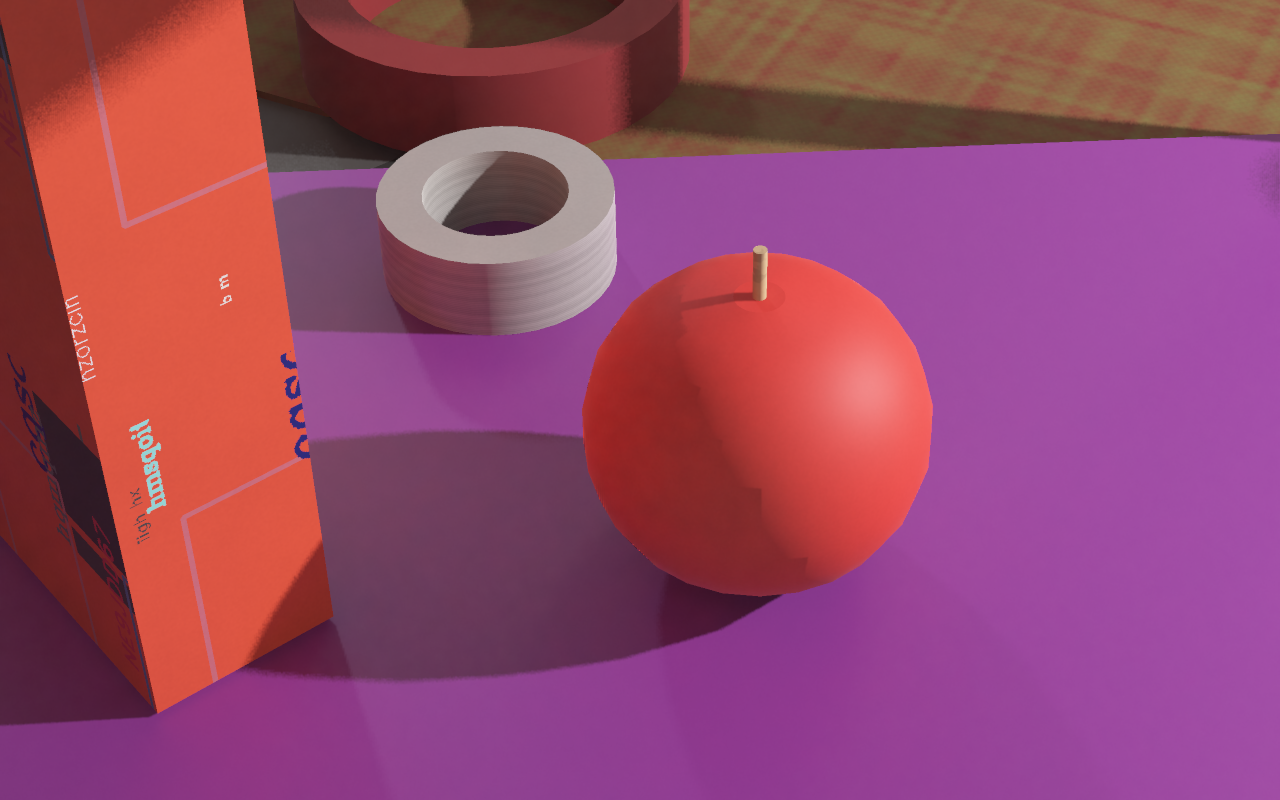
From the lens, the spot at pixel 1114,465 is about 45.6 cm away.
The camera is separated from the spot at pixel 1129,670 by 41.4 cm.
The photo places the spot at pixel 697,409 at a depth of 39.3 cm.
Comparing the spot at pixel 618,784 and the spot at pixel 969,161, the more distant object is the spot at pixel 969,161.
